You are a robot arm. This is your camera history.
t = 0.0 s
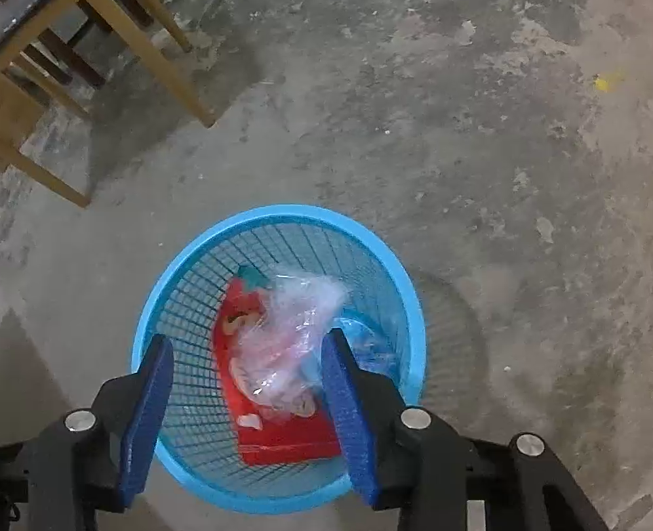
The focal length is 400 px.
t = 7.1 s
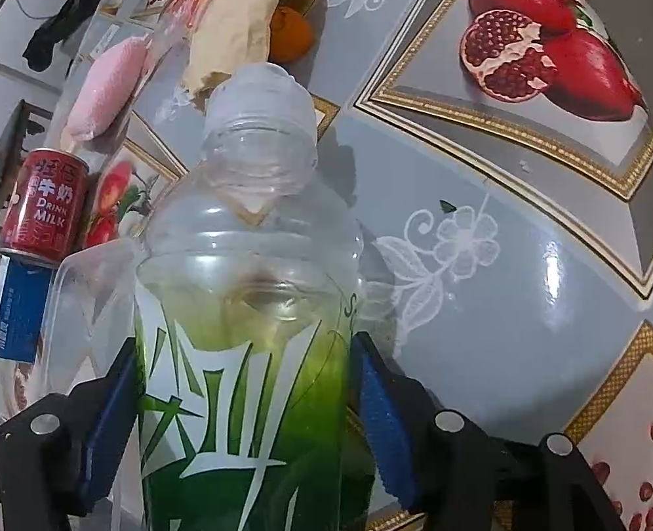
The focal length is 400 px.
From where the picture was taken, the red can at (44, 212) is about 248 millimetres away.
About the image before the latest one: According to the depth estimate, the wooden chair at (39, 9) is 382 millimetres from the camera.
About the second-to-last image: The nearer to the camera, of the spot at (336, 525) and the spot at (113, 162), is the spot at (336, 525).
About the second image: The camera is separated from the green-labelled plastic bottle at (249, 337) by 93 millimetres.
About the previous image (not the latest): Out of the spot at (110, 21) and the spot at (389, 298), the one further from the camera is the spot at (110, 21).
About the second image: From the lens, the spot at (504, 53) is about 123 millimetres away.
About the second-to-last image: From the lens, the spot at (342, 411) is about 99 millimetres away.
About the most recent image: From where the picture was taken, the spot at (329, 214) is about 117 millimetres away.
